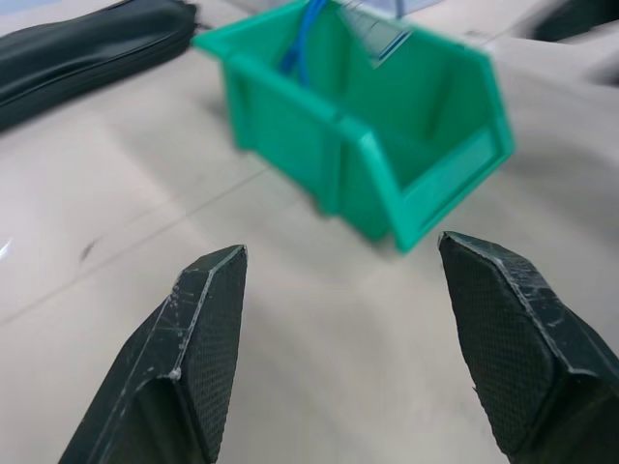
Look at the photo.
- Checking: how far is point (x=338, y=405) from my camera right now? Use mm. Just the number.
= 156
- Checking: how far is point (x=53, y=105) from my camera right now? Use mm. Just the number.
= 306
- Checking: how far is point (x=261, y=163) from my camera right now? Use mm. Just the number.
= 262
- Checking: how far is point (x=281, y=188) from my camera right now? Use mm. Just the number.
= 249
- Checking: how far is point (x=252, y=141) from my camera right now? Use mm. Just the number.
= 266
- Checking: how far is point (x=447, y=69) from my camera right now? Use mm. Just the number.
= 224
